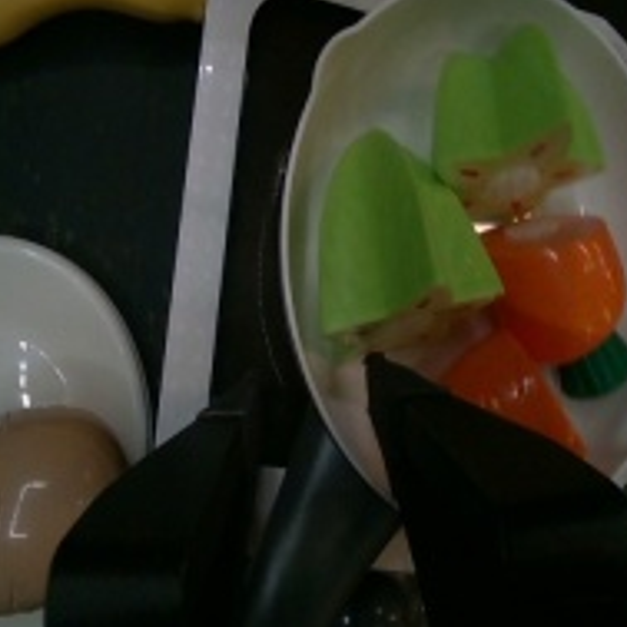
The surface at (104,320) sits 6.7 inches from the camera.
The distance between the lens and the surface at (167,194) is 7.5 inches.
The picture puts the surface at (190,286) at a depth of 6.6 inches.
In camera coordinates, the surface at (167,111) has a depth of 7.5 inches.
